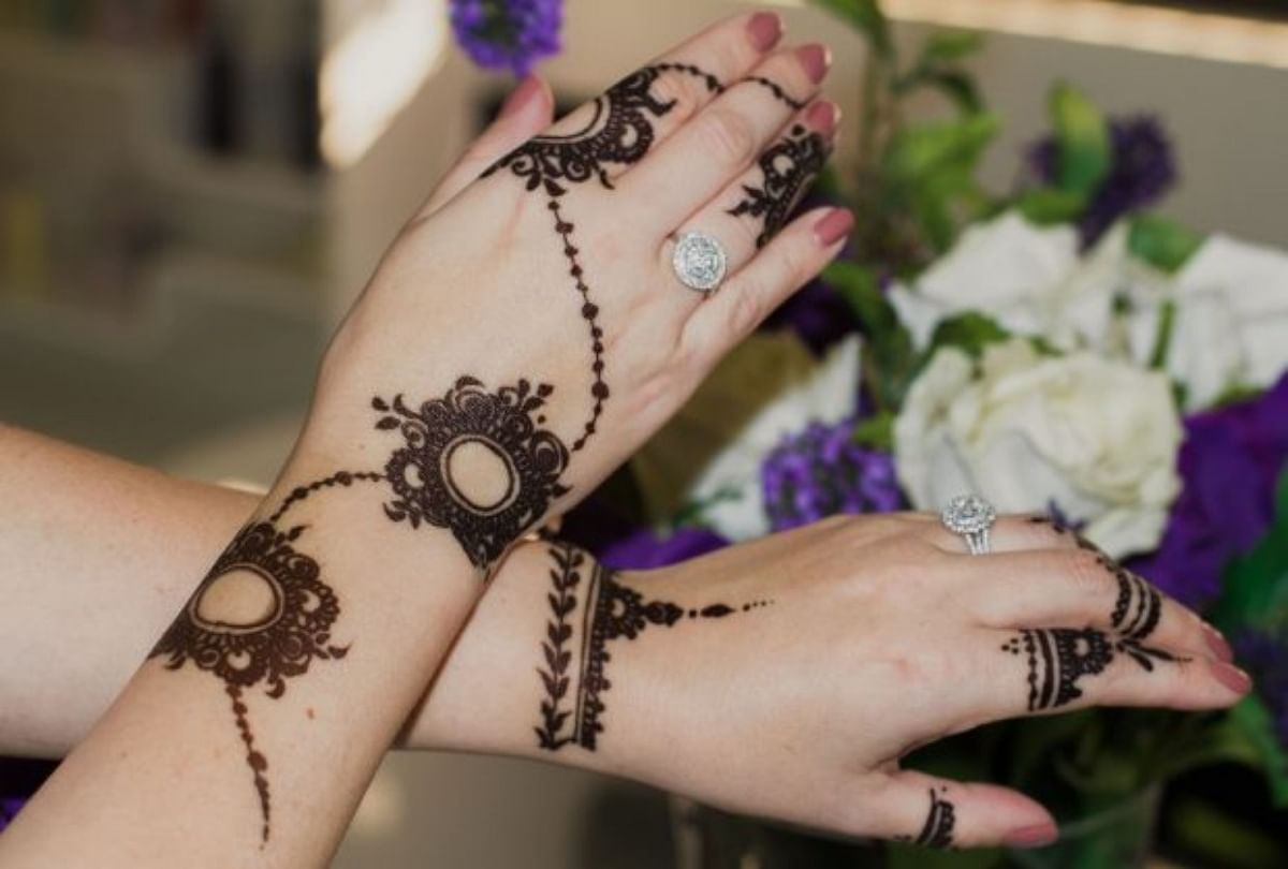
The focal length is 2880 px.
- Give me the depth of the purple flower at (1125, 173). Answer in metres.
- approx. 0.940 m
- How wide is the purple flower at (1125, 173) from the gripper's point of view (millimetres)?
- approx. 42 mm
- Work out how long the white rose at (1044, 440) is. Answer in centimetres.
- approx. 7.8 cm
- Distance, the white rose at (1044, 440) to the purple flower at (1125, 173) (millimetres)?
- approx. 171 mm
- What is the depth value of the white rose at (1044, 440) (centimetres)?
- approx. 79.9 cm
